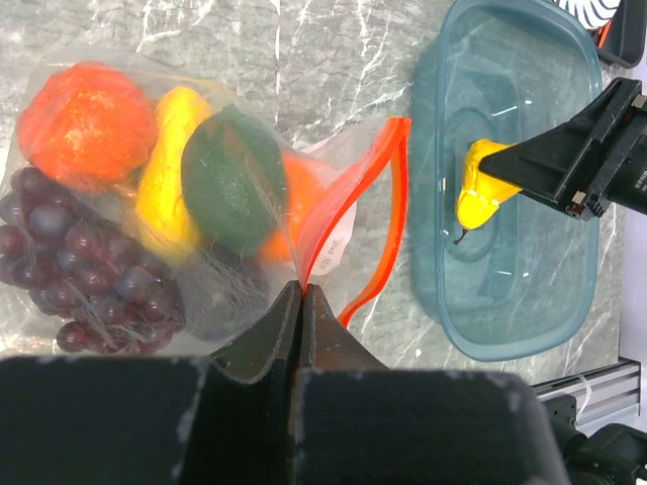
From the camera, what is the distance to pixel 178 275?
0.866ft

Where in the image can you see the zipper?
[396, 193]

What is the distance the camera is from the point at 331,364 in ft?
0.252

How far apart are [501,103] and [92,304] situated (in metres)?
0.489

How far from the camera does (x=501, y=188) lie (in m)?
0.375

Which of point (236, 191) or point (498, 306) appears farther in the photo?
point (498, 306)

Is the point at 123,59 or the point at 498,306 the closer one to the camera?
the point at 123,59

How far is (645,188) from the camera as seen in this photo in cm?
29.9

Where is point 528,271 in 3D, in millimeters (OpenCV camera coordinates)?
(275, 35, 525)

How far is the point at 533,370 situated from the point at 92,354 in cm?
53.7

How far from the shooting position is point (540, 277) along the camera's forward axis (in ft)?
1.765

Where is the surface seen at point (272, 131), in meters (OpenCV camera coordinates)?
(-0.043, -0.098, 0.342)

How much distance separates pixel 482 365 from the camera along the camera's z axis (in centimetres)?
49.5

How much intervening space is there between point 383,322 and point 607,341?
0.444 meters

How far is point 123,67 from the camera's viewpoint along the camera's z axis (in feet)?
0.981

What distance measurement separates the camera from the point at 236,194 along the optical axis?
0.854 feet

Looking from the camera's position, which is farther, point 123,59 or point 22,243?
point 123,59

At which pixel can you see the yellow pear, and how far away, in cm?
(473, 193), 38.7 cm

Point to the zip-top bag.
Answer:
[326, 248]

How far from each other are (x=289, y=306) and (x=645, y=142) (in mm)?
332
